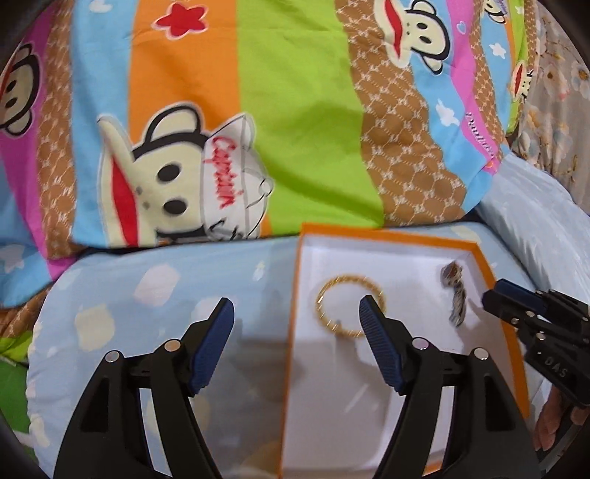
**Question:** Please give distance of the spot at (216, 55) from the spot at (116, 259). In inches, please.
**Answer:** 10.3in.

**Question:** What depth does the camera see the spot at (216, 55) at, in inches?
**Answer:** 7.4in.

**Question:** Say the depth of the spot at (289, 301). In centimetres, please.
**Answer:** 17.5cm.

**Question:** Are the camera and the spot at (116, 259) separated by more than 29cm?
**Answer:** No.

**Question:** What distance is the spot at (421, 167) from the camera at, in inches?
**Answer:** 10.7in.

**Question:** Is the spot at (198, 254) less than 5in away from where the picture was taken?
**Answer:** No.

